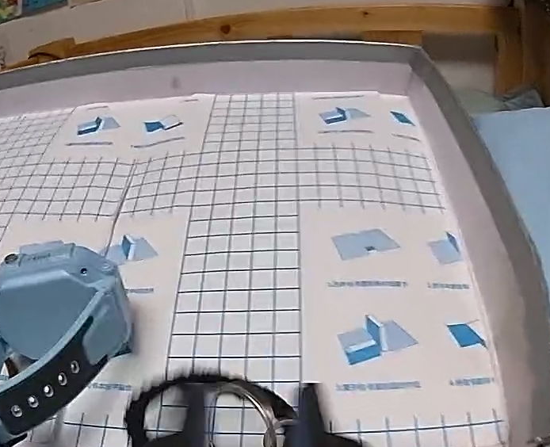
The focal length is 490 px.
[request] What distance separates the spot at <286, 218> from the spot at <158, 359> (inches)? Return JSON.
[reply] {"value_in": 3.4}
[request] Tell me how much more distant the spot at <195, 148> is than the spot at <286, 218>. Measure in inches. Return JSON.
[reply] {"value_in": 1.7}
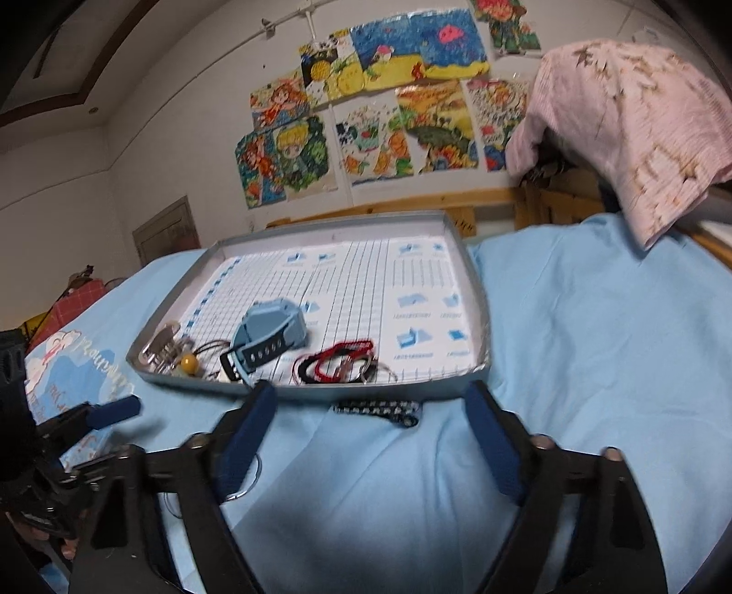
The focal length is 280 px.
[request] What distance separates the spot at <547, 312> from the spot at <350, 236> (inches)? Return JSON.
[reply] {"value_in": 10.8}
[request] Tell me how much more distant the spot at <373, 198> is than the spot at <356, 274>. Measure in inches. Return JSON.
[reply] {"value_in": 30.3}
